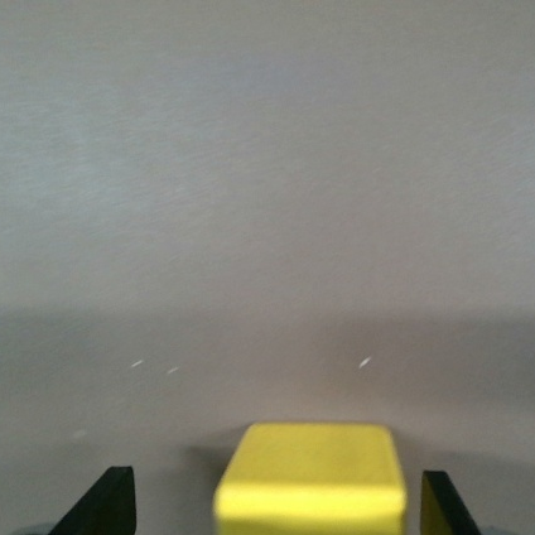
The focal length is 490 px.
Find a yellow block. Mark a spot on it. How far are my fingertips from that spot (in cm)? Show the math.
Where the fingertips would meet: at (282, 482), depth ≈ 16.4 cm
Yellow block: at (309, 501), depth ≈ 12.5 cm
Ahead = object depth - fingertip depth = 12.5 - 16.4 = -3.9 cm
Right of the fingertips ≈ 0.9 cm
Down from the fingertips ≈ -0.9 cm
Straight-line distance = √(ahead² + right² + down²) = √((-3.9)² + 0.9² + (-0.9)²) = 4.1 cm
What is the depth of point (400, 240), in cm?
16.6
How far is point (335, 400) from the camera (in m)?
0.173
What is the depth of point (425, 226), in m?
0.165
